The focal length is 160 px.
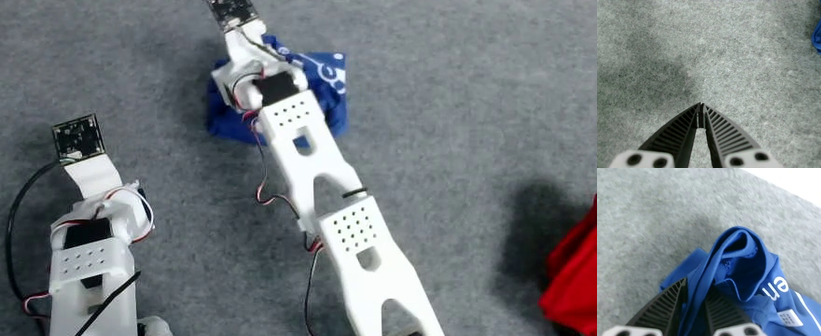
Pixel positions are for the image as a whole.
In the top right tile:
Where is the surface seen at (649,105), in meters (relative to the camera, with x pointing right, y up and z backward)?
(-0.054, -0.022, -0.153)

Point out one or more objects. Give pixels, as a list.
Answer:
- blue shirt [817,34]

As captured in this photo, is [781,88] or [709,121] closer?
[709,121]

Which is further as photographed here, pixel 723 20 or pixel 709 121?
pixel 723 20

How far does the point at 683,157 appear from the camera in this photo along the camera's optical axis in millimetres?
87

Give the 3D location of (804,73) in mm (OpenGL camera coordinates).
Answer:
(101, 9, -164)

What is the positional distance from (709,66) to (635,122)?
0.09 m

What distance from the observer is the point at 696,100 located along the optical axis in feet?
0.51

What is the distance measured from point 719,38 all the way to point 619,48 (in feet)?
0.33

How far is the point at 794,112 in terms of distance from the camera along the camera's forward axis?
6.24 inches

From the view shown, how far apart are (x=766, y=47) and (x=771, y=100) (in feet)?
0.18

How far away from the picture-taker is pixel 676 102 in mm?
154

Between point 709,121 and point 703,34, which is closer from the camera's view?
point 709,121

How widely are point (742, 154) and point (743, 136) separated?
0.02 metres

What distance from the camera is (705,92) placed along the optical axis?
6.20 inches

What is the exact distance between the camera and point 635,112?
152 mm

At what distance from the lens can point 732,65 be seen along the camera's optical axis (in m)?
0.16

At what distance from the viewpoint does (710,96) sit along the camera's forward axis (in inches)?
6.19
